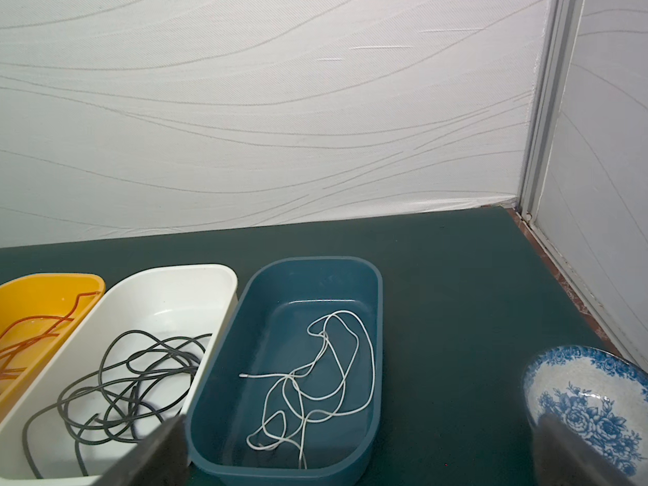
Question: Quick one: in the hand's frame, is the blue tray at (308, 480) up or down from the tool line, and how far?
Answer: Down: 6.8 in.

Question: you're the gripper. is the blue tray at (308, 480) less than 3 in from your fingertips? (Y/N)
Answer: N.

